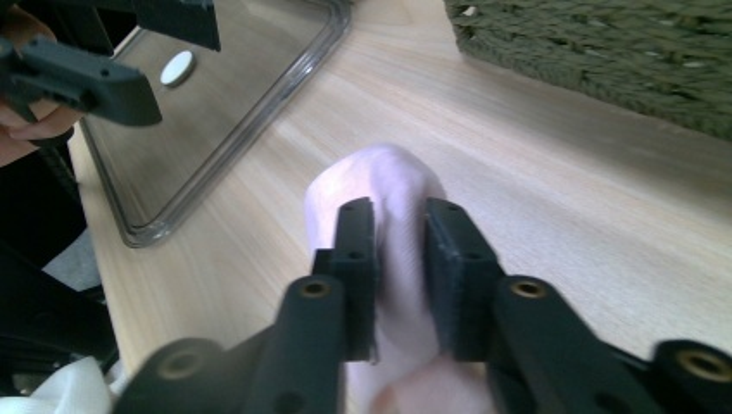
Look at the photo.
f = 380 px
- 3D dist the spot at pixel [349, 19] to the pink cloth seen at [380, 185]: 16.2 centimetres
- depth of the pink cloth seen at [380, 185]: 11.3 centimetres
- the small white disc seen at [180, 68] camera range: 30.6 centimetres
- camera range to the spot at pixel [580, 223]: 12.1 centimetres
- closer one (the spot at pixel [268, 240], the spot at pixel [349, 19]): the spot at pixel [268, 240]
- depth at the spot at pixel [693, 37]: 9.7 centimetres
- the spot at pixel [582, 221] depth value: 12.1 centimetres
